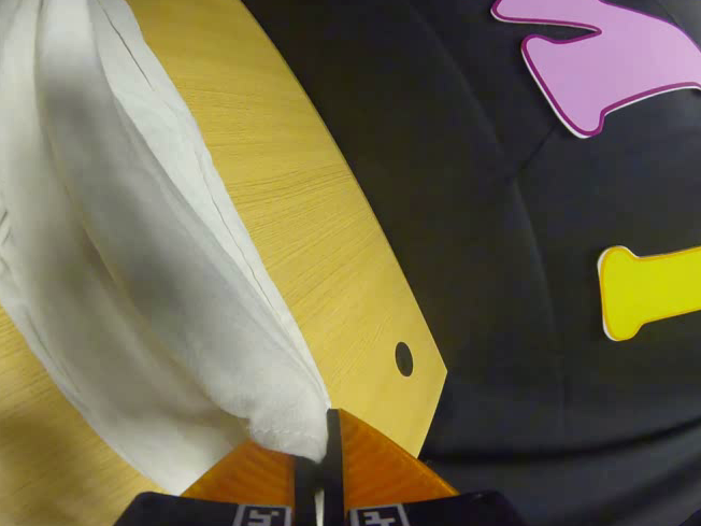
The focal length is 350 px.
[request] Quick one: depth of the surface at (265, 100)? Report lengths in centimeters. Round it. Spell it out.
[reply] Forty-two centimetres
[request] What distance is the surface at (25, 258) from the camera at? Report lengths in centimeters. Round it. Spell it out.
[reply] Twelve centimetres
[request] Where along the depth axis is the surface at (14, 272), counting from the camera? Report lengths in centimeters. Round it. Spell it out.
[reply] Twelve centimetres
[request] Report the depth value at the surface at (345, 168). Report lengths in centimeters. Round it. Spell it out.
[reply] Fifty-three centimetres
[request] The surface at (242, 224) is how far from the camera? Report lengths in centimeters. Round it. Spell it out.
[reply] Twenty-nine centimetres
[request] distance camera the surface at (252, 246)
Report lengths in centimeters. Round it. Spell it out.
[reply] Twenty-nine centimetres
